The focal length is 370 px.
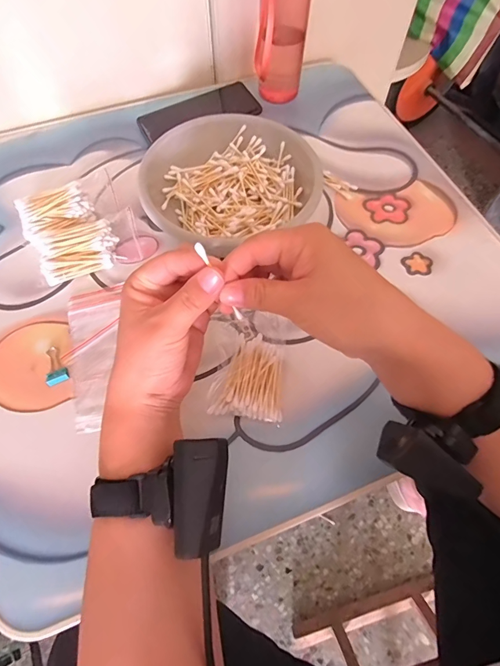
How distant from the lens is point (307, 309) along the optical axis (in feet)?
0.76

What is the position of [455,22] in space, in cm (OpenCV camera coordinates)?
(39.3, -59.5, 71.8)

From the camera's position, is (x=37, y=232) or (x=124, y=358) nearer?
(x=124, y=358)

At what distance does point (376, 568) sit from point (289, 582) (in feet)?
0.57

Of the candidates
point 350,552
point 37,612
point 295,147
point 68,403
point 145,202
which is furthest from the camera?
point 350,552

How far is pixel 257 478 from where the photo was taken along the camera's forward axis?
1.077ft

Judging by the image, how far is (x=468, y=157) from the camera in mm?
1248

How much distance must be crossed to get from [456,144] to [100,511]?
146.8 cm

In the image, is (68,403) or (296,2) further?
(296,2)

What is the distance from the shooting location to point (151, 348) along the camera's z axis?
0.822 ft

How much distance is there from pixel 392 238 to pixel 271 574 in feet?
2.20

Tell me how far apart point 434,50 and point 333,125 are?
44.2 cm

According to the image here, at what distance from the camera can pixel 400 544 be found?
29.93 inches

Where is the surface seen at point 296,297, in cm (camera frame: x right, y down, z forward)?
(2.9, -2.2, 23.2)

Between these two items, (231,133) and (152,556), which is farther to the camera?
(231,133)

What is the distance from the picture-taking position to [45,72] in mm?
497

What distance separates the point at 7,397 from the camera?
1.142ft

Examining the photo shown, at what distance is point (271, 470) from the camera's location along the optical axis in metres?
0.33

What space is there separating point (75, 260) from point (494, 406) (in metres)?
0.40

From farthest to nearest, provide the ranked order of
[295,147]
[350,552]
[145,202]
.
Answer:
1. [350,552]
2. [295,147]
3. [145,202]

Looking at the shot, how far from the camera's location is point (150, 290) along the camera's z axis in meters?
0.27

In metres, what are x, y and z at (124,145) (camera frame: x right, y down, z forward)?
(-0.173, -0.259, 0.515)

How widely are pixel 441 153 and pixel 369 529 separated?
121.5cm
